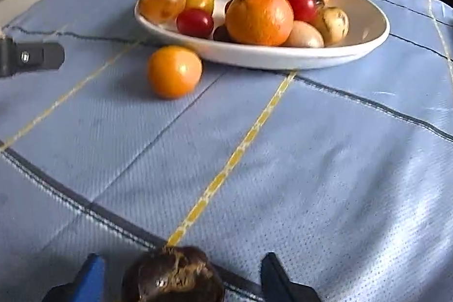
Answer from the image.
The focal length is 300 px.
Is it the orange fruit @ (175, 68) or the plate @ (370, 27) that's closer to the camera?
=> The orange fruit
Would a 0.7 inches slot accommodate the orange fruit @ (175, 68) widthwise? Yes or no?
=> No
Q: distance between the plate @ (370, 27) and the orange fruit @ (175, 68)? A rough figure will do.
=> 0.21 metres
